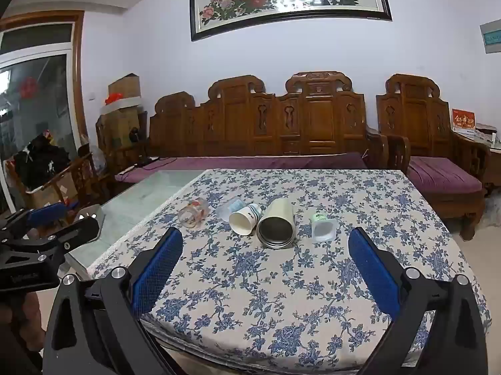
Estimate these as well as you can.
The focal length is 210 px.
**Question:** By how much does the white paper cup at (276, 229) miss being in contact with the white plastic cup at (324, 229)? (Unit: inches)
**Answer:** About 1.6 inches

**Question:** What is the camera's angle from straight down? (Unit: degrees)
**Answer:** About 65 deg

